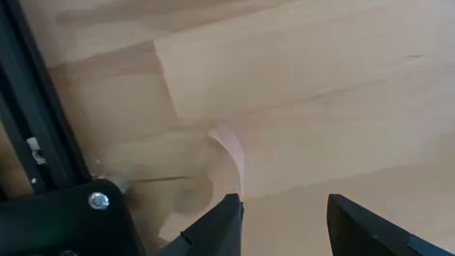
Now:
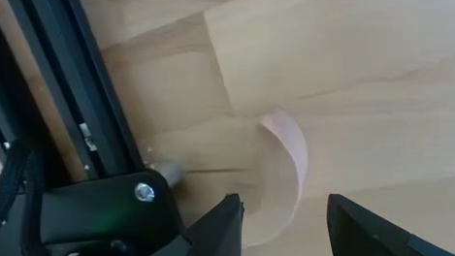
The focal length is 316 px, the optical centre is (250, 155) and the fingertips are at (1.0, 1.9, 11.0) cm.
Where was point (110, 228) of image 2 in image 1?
[60, 239]
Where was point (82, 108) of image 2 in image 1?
[32, 122]
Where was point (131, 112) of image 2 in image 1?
[78, 126]
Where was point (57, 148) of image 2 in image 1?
out of view
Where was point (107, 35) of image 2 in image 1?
[54, 54]
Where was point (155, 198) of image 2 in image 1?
[109, 206]
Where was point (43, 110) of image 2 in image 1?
out of view
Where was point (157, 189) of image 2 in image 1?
[111, 197]
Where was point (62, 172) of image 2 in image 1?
out of view
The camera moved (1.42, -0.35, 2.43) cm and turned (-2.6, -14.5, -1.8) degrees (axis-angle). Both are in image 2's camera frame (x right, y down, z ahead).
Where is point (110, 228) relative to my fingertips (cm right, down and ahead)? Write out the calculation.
Match in image 1: (60, 239)
Lens distortion: small
Corrected for the turn = (60, 239) rotated by (2.6, 14.5, 1.8) degrees = (156, 212)
Parallax in x = 156 - 110 = 46 px
Pixels from centre = 156 - 250 = -94 px
Depth = (focal length * move right - pixels from centre * move ahead) / parallax = (316 * 1.42 - (-94) * 2.43) / 46 = (448.72 - (-228.42)) / 46 = 677.14 / 46 = 14.7 cm
Right of the camera = (x - centre x) * depth / focal length = (110 - 250) * 14.7 / 316 = -6.5 cm
Down from the camera = (y - centre y) * depth / focal length = (228 - 155) * 14.7 / 316 = 3.4 cm
Offset = (right, down, depth) - fingertips = (-6.5, 3.4, 14.7) - (1.0, 1.9, 11.0) = (-7.5, 1.5, 3.7) cm
Would the fingertips close on that exact spot? no
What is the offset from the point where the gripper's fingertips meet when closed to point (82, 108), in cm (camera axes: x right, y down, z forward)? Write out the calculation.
Match in image 1: (32, 122)
Lens distortion: small
Corrected for the turn = (32, 122) rotated by (2.6, 14.5, 1.8) degrees = (135, 107)
Parallax in x = 135 - 82 = 53 px
Pixels from centre = 135 - 250 = -115 px
Depth = (focal length * move right - pixels from centre * move ahead) / parallax = (316 * 1.42 - (-115) * 2.43) / 53 = (448.72 - (-279.45)) / 53 = 728.17 / 53 = 13.7 cm
Right of the camera = (x - centre x) * depth / focal length = (82 - 250) * 13.7 / 316 = -7.3 cm
Down from the camera = (y - centre y) * depth / focal length = (108 - 155) * 13.7 / 316 = -2.0 cm
Offset = (right, down, depth) - fingertips = (-7.3, -2.0, 13.7) - (1.0, 1.9, 11.0) = (-8.3, -3.9, 2.7) cm
Would the fingertips close on that exact spot? no
